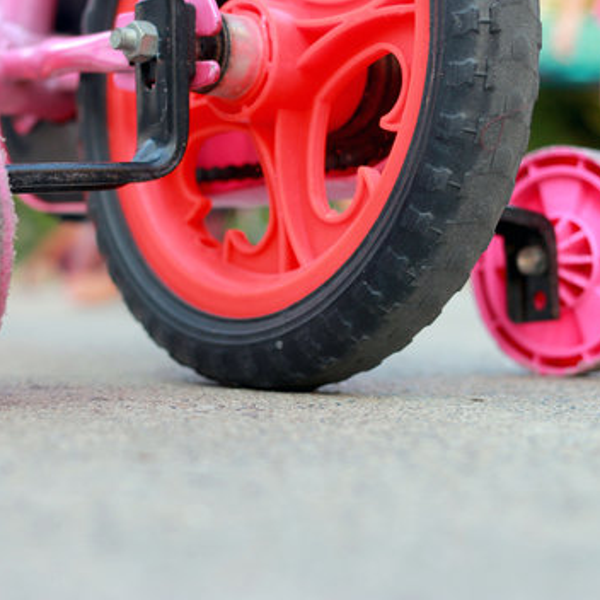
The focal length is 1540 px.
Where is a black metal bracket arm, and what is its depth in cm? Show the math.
Pixel: (150, 113)
Endpoints: (80, 190), (193, 7)
Span in the image = sqrt((193 - 80)^2 + (190 - 7)^2) = 215 px
Physical span ≈ 8.7 cm
Distance from the camera = focal length * physical span / span in the image = 1540 * 8.7 / 215 = 62.3 cm
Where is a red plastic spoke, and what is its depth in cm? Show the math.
Pixel: (299, 188)
Endpoints: (292, 111), (304, 265)
Span in the image = sqrt((304 - 292)^2 + (265 - 111)^2) = 154 px
Physical span ≈ 6.6 cm
Distance from the camera = focal length * physical span / span in the image = 1540 * 6.6 / 154 = 66.0 cm
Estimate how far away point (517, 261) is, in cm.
72.0
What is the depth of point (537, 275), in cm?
71.8
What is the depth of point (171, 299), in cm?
69.8
